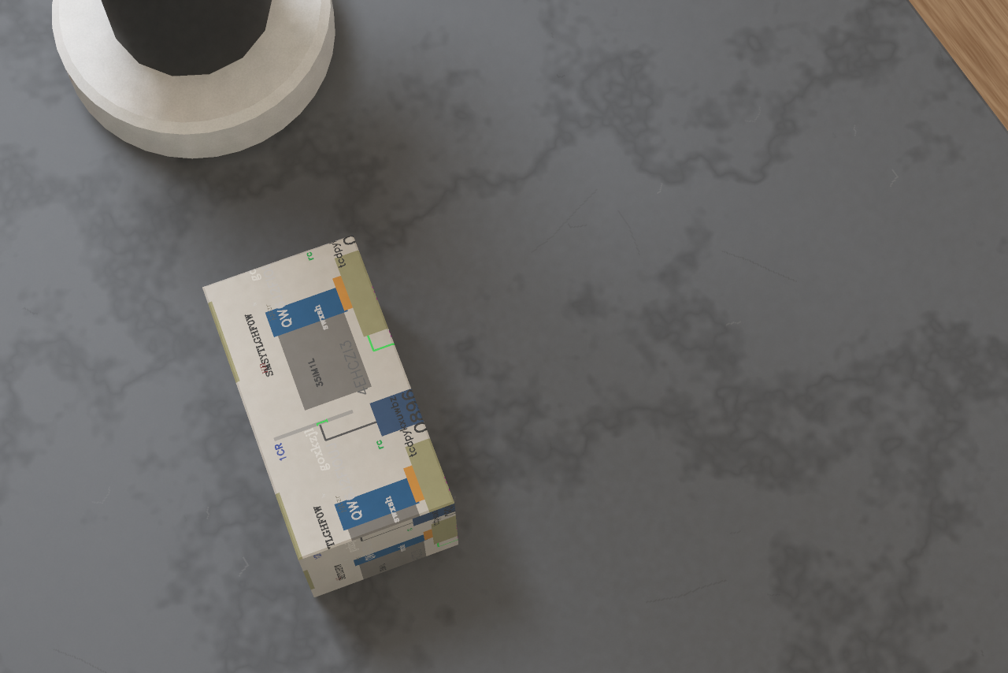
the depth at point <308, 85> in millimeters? 972mm
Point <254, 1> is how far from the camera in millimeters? 934mm
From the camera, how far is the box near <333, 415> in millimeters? 866mm
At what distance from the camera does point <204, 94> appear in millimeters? 954mm
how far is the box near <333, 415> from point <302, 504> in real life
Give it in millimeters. 39mm
